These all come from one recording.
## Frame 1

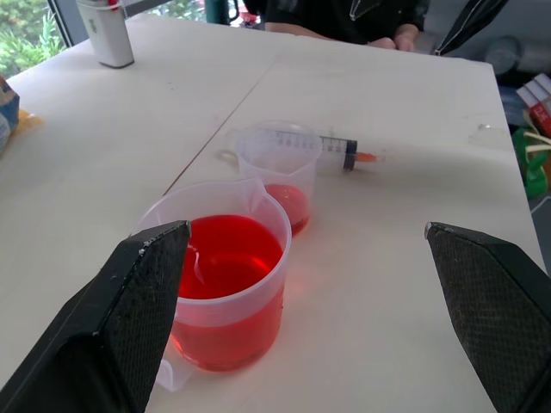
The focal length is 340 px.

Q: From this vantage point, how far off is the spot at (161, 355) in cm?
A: 7.8
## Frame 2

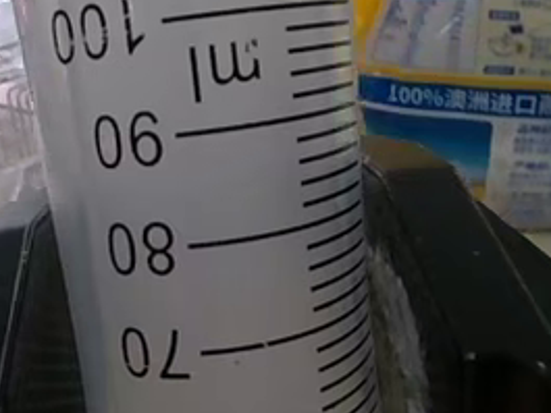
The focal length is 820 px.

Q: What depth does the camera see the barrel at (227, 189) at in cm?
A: 7.4
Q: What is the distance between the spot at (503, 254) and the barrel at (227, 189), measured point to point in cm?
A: 2.4
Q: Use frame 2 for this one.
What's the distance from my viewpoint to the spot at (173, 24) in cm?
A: 7.0
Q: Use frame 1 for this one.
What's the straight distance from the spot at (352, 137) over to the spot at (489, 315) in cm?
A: 39.2
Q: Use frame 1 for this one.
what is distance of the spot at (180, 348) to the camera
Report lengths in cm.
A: 23.2
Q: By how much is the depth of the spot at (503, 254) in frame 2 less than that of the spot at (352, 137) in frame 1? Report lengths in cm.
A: 36.8
